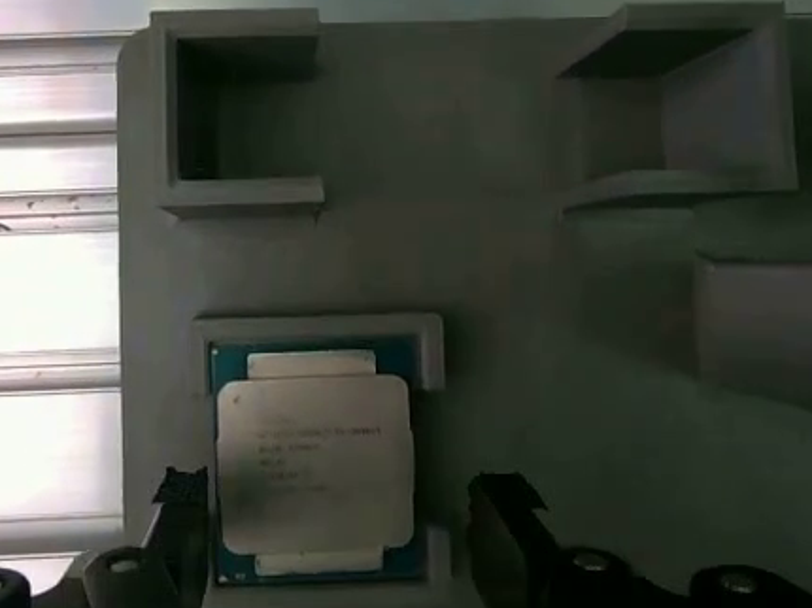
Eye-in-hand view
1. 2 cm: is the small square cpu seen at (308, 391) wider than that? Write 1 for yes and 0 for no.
1
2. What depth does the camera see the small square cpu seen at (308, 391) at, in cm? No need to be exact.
Around 17 cm.
